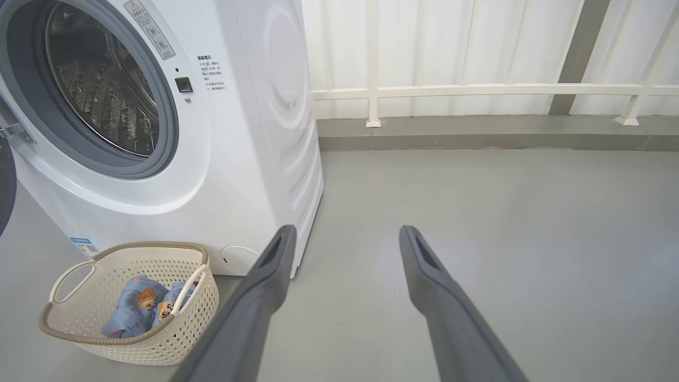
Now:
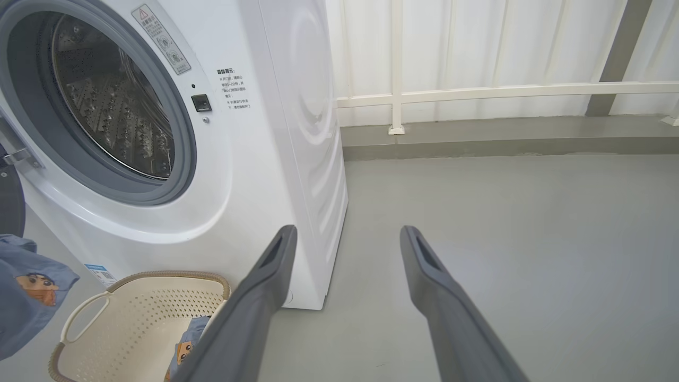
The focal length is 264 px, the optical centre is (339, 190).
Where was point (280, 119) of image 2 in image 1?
[252, 102]
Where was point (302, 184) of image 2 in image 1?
[274, 162]
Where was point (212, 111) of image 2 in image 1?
[193, 92]
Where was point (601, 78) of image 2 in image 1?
[560, 79]
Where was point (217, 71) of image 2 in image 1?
[198, 57]
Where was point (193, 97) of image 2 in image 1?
[176, 79]
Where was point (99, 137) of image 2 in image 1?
[86, 117]
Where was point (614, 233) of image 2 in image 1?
[557, 217]
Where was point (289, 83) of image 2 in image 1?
[262, 70]
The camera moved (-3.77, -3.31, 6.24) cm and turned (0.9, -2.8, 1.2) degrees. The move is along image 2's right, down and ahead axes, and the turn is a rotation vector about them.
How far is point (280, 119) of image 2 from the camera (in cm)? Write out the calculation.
Match in image 1: (252, 102)
Lens distortion: small
Corrected for the turn = (252, 102) rotated by (-0.9, 2.8, -1.2) degrees = (265, 110)
Parallax in x = 265 - 280 = -15 px
Pixels from centre = 265 - 339 = -74 px
Depth = (focal length × move right - pixels from centre × move ahead) / parallax = (264 × (-3.77) - (-74) × 6.24) / (-15) = (-995.28 - (-461.76)) / (-15) = -533.52 / (-15) = 35.6 cm
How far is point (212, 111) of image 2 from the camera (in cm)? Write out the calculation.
Match in image 1: (193, 92)
Lens distortion: small
Corrected for the turn = (193, 92) rotated by (-0.9, 2.8, -1.2) degrees = (208, 102)
Parallax in y = 102 - 111 = -9 px, too small to triangulate
Depth ≈ 34.6 cm
